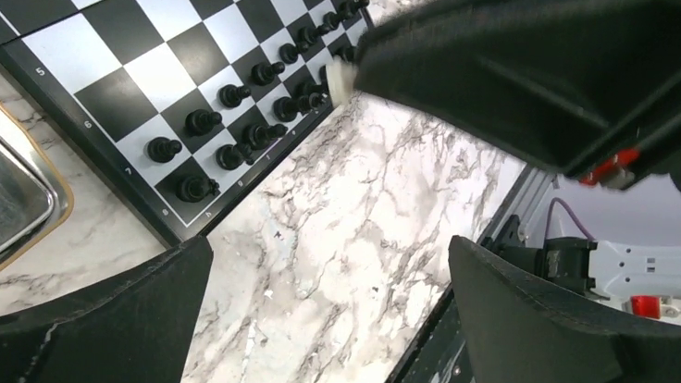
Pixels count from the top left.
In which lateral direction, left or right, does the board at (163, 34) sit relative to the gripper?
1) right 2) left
2)
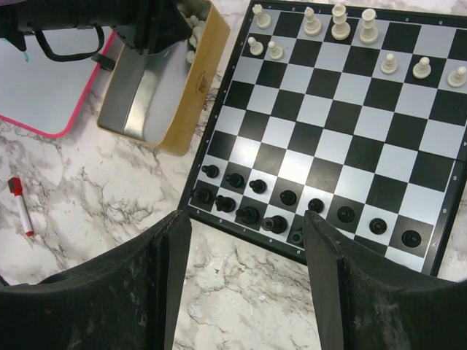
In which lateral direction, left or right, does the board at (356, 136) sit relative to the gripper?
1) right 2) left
1)
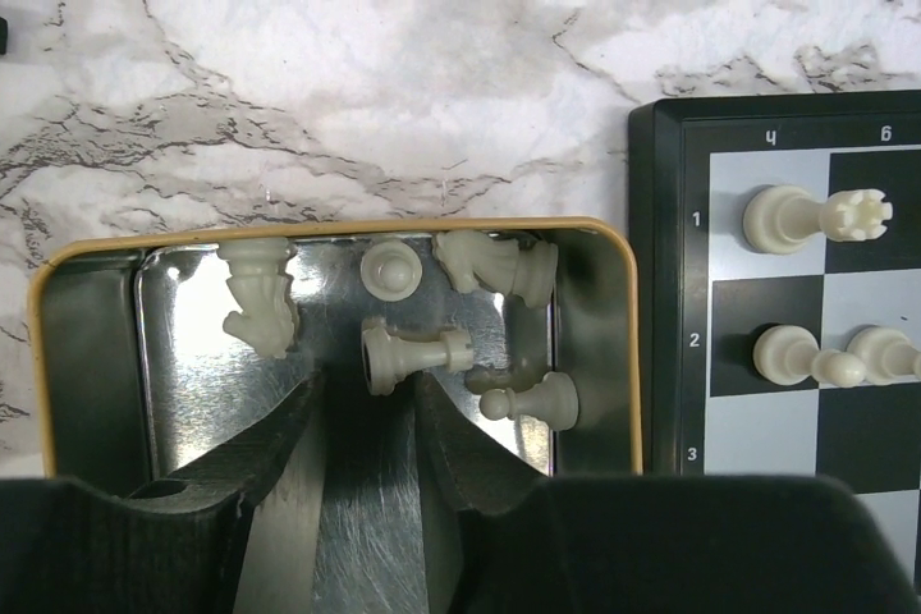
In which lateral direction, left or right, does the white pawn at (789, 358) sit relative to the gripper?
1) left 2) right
2)
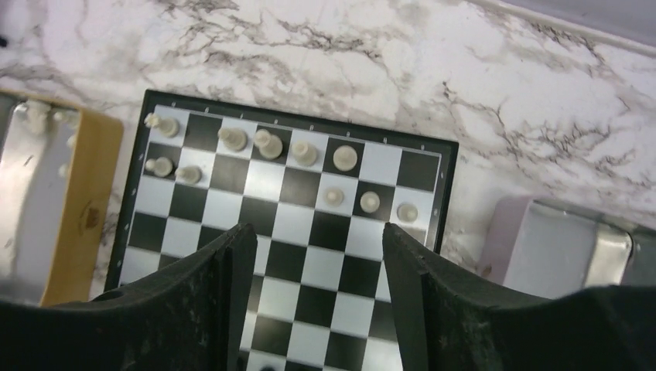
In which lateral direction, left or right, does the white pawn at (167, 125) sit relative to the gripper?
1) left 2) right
1)
